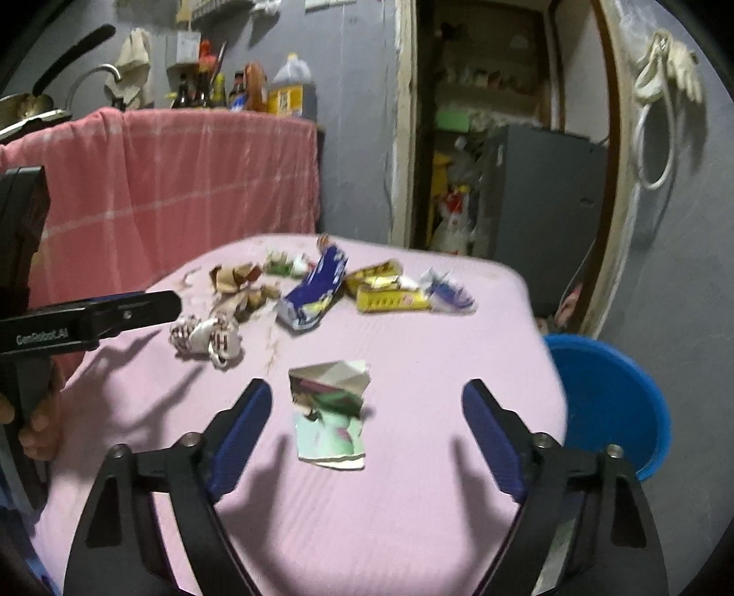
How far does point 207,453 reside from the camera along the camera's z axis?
62 mm

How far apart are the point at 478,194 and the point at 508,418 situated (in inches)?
66.53

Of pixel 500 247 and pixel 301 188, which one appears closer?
pixel 301 188

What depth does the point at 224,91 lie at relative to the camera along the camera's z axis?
64.8cm

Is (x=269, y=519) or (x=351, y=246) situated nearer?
(x=269, y=519)

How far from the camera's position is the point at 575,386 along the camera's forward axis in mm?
363

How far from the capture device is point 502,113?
1448mm

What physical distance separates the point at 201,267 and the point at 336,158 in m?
0.577

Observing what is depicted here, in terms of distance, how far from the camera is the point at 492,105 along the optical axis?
1.438m

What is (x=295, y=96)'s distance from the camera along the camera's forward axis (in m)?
0.604

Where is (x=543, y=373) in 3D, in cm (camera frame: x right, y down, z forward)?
(13.2, 5.0, 17.2)

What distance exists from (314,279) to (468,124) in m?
1.776

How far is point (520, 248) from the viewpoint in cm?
102.8

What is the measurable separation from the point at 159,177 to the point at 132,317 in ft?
0.972

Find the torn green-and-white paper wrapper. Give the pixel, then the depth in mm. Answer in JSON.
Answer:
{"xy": [327, 412], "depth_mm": 145}

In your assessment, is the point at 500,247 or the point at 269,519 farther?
the point at 500,247

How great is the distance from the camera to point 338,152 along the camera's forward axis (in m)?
0.734

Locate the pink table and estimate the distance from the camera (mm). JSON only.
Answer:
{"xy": [414, 504], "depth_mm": 107}

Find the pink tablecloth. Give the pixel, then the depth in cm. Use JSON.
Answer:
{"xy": [414, 527], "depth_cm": 9.7}

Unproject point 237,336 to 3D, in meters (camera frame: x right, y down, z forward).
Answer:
(-0.082, 0.020, 0.170)
